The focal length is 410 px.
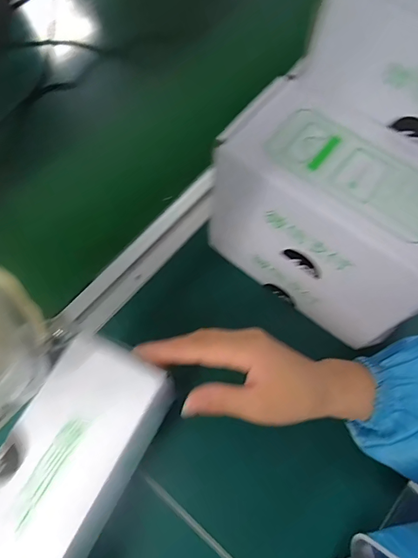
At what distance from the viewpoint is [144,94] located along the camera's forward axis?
1.865 feet

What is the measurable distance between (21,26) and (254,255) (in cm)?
43.9

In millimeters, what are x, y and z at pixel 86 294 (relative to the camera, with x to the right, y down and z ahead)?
(-124, 16, 401)

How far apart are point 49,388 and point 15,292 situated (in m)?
0.095

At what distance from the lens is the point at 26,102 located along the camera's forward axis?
569 millimetres

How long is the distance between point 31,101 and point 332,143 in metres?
0.455

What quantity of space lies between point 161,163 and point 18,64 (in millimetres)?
227

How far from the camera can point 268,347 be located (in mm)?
311

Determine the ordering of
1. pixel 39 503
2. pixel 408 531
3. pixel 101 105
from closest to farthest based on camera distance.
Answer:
pixel 39 503 → pixel 408 531 → pixel 101 105

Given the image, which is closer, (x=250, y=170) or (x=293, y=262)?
(x=250, y=170)

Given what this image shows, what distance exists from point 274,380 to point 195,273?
0.464 feet

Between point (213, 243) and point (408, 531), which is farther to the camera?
point (213, 243)

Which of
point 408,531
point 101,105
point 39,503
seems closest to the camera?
point 39,503

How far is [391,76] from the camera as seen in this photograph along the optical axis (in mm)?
287

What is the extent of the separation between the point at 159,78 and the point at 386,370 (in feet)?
1.497

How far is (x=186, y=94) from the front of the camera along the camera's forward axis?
553 mm

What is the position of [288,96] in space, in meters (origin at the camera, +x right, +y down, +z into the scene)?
(0.059, -0.138, 0.321)

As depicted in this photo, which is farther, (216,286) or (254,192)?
(216,286)

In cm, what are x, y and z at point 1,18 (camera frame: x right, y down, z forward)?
(-26.6, -33.1, 52.1)

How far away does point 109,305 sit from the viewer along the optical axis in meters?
0.401

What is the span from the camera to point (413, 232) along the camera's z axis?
0.913ft

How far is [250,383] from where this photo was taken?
305 millimetres

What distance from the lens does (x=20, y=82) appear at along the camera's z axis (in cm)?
55.6
